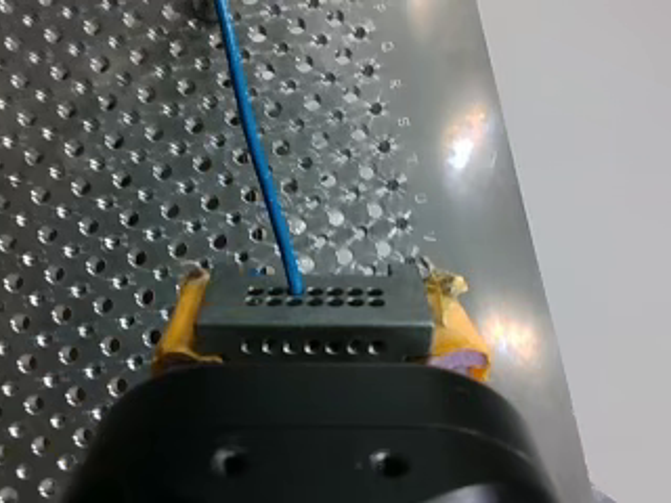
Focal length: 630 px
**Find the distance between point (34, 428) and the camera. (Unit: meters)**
0.308m.

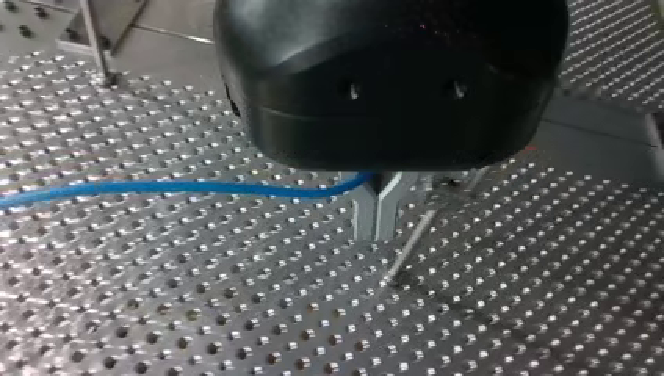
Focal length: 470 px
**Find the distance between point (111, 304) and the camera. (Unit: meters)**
0.321m.

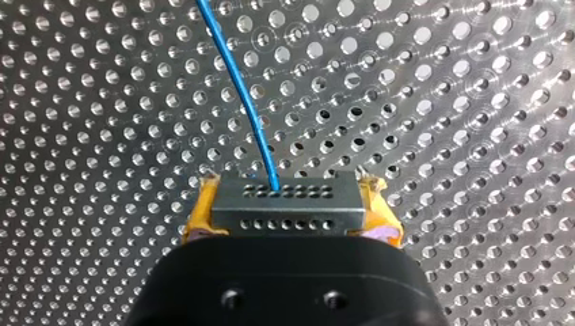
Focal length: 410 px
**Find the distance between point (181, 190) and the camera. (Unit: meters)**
0.303m.

